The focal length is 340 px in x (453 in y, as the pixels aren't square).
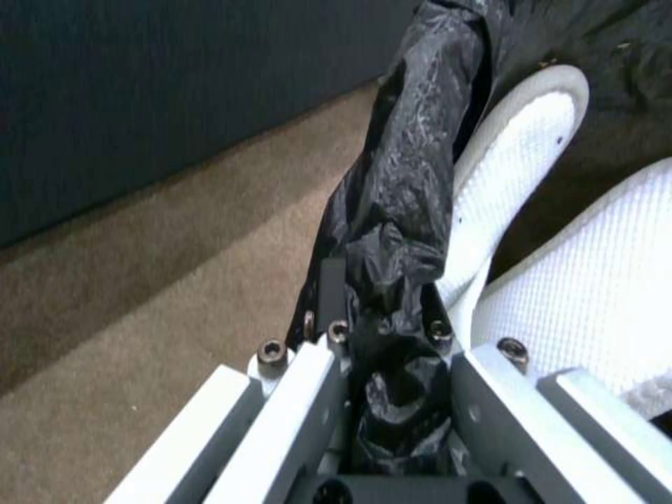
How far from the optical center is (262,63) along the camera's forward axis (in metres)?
0.354

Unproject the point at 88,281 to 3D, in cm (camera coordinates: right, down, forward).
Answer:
(-32.3, 3.3, 44.5)

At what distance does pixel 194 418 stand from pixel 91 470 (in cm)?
40.0

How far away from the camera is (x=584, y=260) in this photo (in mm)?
182

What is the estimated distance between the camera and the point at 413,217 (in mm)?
109

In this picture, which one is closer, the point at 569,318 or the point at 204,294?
the point at 569,318

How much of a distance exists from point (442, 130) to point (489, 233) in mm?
73

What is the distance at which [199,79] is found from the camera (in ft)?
1.014

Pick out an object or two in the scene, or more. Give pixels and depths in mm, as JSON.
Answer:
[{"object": "black bag", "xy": [412, 174], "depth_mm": 113}]

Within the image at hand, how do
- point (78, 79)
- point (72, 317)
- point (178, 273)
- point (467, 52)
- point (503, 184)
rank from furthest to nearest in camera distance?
point (178, 273) > point (72, 317) > point (78, 79) > point (503, 184) > point (467, 52)

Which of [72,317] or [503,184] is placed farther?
[72,317]

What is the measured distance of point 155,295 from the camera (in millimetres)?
468

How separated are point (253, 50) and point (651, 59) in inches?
11.75

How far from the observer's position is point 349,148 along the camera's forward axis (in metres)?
0.749

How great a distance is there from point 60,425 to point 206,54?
336 millimetres

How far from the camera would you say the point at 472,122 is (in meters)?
0.150

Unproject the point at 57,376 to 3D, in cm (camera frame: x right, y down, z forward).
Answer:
(-31.8, 11.0, 38.8)

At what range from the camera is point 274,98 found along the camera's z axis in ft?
1.301
